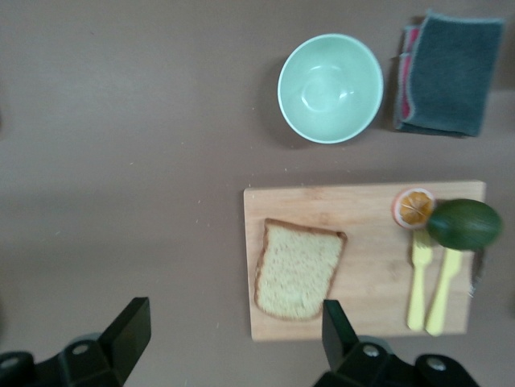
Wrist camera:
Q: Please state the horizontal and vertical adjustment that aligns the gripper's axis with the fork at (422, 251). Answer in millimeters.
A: right 245 millimeters / down 53 millimeters
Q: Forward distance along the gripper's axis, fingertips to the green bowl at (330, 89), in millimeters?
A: 250 millimeters
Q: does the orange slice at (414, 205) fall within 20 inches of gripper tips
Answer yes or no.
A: yes
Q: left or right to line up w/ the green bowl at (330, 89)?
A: right
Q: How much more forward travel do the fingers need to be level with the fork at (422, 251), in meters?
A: 0.268 meters
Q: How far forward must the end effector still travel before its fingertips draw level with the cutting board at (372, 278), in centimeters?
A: 28.3 centimeters
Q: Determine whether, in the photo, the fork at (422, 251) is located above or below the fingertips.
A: above
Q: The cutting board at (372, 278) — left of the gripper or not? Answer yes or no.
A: no
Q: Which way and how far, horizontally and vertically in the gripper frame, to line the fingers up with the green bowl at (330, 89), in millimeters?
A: right 103 millimeters / up 166 millimeters
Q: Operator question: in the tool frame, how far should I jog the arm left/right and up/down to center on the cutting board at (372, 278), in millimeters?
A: right 181 millimeters / down 97 millimeters
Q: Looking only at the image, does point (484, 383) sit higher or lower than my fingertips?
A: lower
